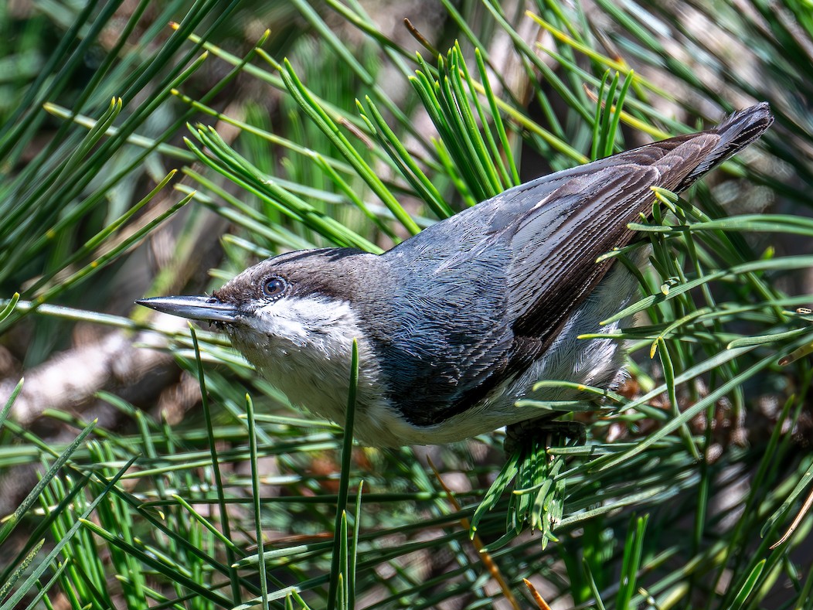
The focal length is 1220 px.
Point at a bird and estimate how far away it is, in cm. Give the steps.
Pixel: (460, 302)
Edges: (266, 376), (771, 121)
Size in the image = sqrt((771 - 266)^2 + (376 - 121)^2) = 566 px
Physical size ≈ 9.4 cm
Distance from the camera = focal length * physical size / size in the image = 1220 * 9.4 / 566 = 20.3 cm
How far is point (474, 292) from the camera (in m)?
0.202
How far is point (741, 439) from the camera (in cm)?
20.0
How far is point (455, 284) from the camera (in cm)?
20.2
